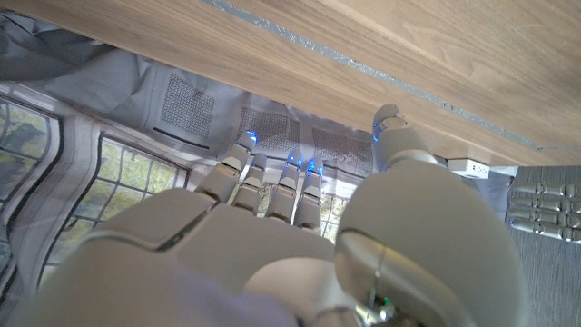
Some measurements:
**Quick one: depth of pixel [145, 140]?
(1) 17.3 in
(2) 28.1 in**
(1)

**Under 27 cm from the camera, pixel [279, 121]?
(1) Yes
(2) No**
(2)

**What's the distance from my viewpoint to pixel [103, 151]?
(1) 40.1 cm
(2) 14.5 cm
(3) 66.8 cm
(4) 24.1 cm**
(1)

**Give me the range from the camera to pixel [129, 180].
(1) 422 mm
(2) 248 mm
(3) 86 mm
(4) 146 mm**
(1)

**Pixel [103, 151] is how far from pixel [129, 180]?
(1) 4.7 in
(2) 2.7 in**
(2)

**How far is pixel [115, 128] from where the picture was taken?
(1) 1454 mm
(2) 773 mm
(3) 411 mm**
(3)

